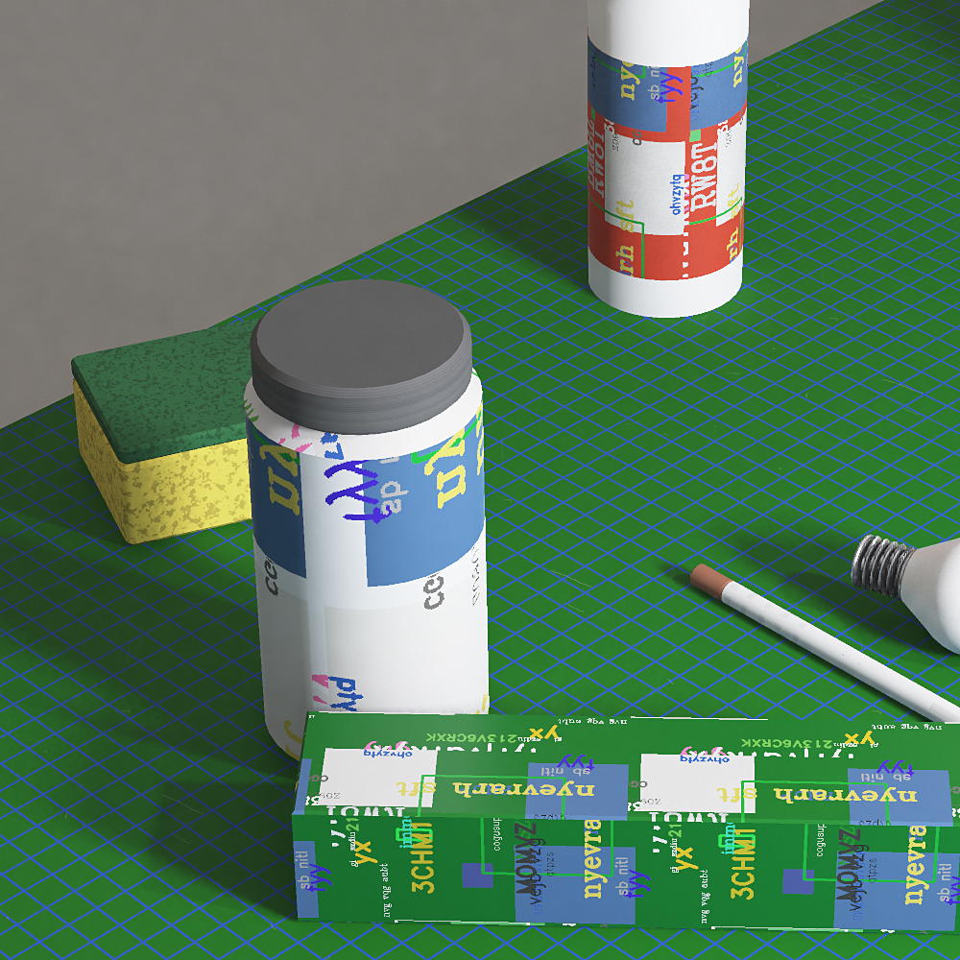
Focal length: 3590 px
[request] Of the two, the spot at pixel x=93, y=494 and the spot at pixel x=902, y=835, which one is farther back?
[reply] the spot at pixel x=93, y=494
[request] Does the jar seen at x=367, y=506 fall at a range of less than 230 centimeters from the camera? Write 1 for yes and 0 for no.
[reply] 1
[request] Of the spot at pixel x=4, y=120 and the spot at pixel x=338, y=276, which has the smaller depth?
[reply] the spot at pixel x=338, y=276
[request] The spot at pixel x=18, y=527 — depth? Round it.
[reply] 114 centimeters
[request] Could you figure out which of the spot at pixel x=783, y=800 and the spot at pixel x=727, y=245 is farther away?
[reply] the spot at pixel x=727, y=245
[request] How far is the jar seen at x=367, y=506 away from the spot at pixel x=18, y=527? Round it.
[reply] 21 centimeters
